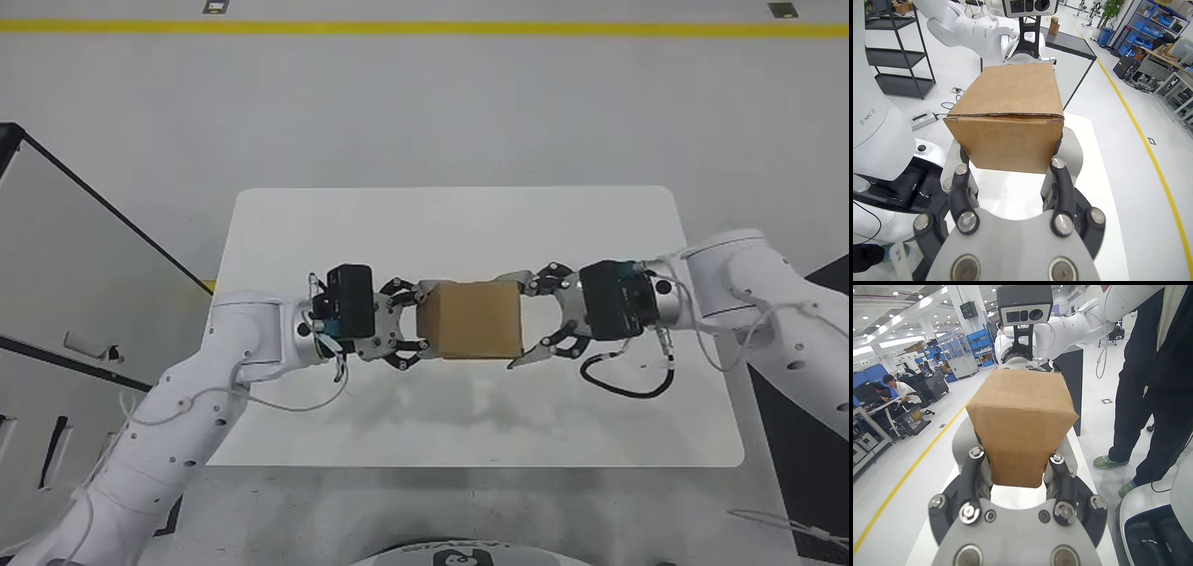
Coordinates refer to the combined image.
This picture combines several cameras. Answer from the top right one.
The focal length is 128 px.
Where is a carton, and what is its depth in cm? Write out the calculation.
Location: (1006, 132)
Edge pixels: (945, 124), (1063, 116)
Size in the image = √((1063 - 945)² + (124 - 116)²) = 118 px
Real size ≈ 8.6 cm
Distance = focal length × real size / size in the image = 128 × 8.6 / 118 = 9.3 cm
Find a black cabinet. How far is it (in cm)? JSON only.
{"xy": [1071, 48], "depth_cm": 74.7}
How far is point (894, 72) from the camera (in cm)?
154.4
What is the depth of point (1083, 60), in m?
0.775
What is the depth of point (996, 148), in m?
0.108
